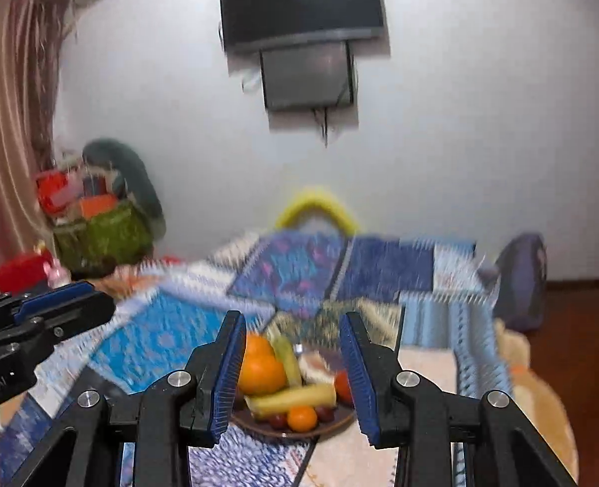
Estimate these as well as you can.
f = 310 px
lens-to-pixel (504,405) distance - 0.062 m
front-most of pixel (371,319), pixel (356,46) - pixel (371,319)
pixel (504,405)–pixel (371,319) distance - 0.483 m
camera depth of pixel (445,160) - 1.253 m
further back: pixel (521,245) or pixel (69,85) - pixel (69,85)
